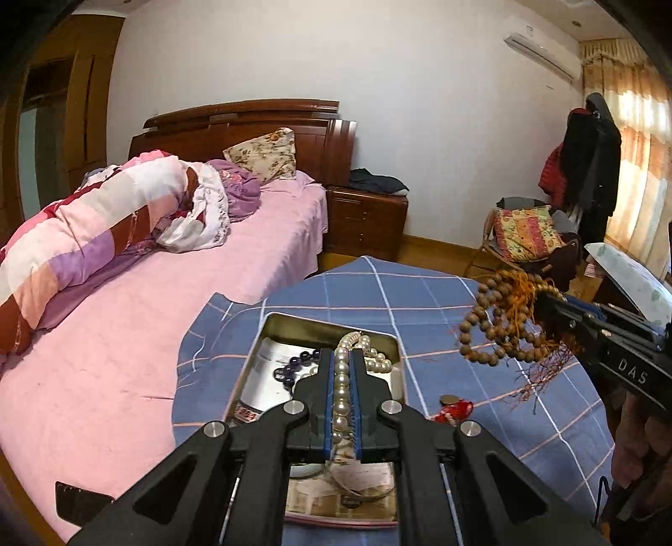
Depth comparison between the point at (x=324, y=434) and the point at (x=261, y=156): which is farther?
the point at (x=261, y=156)
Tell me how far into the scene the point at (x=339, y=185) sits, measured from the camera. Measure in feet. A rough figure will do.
5 feet
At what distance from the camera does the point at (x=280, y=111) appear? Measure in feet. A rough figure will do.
5 feet
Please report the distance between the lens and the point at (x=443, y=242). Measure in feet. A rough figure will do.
7 feet
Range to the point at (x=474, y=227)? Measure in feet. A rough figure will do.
7 feet
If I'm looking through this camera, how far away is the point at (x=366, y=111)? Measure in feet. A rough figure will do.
5 feet
